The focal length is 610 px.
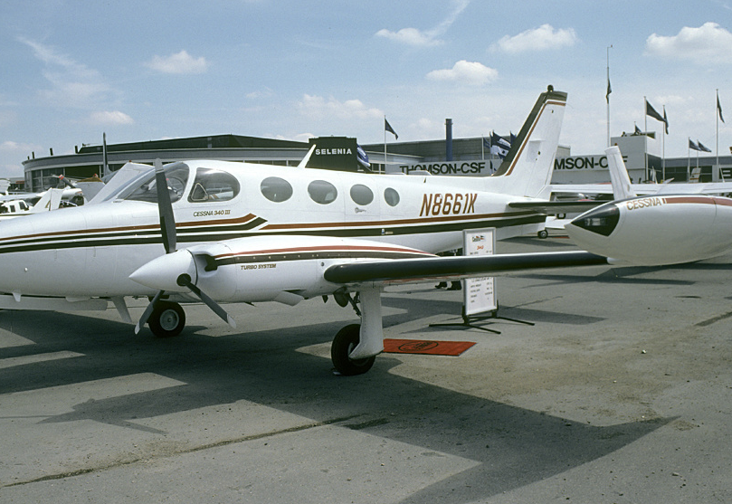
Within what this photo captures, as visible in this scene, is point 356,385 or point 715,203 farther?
point 356,385

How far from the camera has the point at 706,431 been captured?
5848 mm

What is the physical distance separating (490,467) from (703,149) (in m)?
62.4

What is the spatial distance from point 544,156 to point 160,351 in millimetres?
9317

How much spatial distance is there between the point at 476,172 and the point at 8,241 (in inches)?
2537

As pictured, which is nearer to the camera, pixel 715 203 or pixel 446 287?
pixel 715 203

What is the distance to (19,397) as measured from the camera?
729 cm

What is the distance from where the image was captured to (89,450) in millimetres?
5530

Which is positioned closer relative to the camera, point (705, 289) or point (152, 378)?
point (152, 378)

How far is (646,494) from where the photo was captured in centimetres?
455

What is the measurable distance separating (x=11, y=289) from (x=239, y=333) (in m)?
4.32

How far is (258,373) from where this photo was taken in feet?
27.4

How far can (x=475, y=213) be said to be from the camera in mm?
12087

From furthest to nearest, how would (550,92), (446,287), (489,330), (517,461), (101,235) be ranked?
(446,287)
(550,92)
(489,330)
(101,235)
(517,461)

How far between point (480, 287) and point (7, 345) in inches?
330

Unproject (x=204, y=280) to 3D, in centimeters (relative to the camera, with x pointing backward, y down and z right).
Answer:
(-692, 33, -186)

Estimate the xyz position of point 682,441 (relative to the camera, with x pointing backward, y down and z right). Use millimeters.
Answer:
(-5612, 1725, 2884)

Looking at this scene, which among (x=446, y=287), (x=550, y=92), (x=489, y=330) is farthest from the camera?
(x=446, y=287)

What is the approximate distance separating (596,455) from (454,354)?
3.97 m

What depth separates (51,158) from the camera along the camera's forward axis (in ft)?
250

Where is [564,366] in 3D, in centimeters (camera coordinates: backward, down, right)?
(-837, 157, 270)

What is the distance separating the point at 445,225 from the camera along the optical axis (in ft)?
37.6

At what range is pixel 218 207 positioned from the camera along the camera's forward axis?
850 cm
